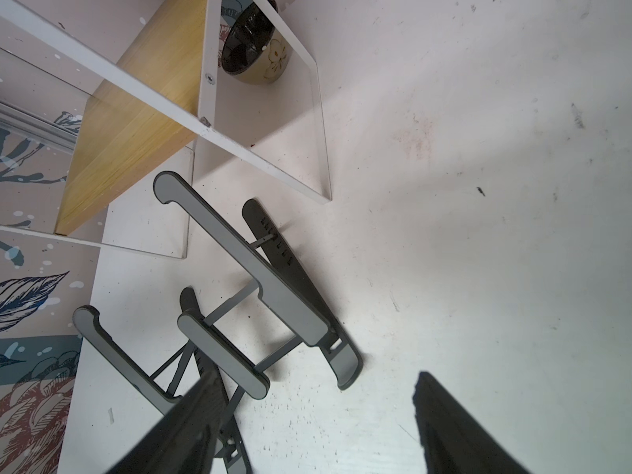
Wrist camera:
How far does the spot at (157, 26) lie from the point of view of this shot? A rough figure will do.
27 centimeters
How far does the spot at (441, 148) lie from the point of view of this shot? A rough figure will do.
25 centimeters
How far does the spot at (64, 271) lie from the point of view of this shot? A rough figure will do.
64 centimeters
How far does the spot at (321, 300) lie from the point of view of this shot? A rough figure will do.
28 centimeters
